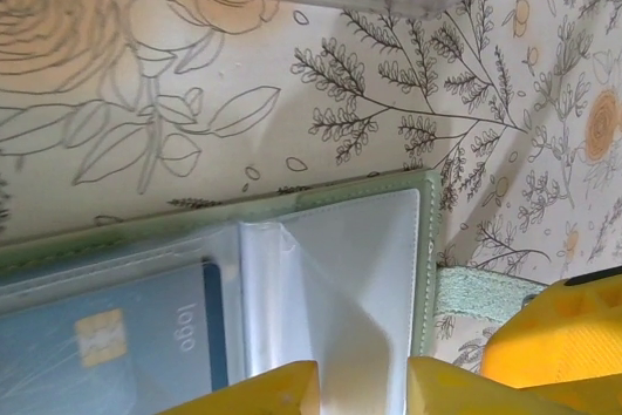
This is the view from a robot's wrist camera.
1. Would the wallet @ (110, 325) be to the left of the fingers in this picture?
Yes
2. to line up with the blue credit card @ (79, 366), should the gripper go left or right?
Left
